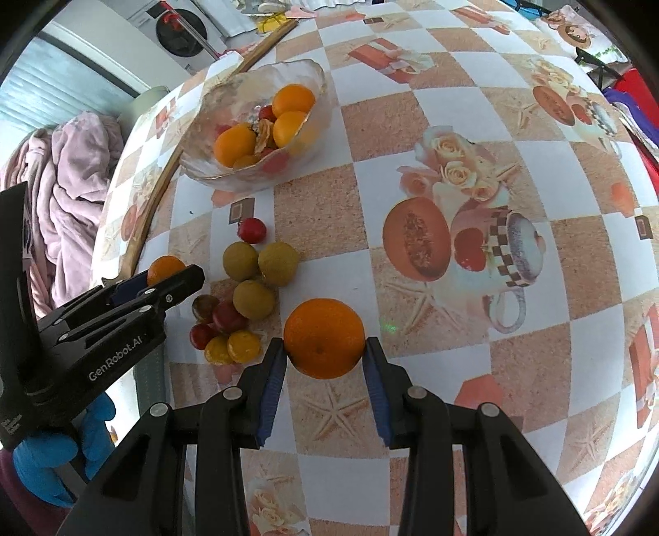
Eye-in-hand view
Along the camera's viewing axis, the smaller orange seen at <168, 265> is 155 mm out.
Between the long wooden back-scratcher and the bigger orange seen at <323, 332>, the lens is nearest to the bigger orange.
The bigger orange seen at <323, 332> is approximately 36 mm in width.
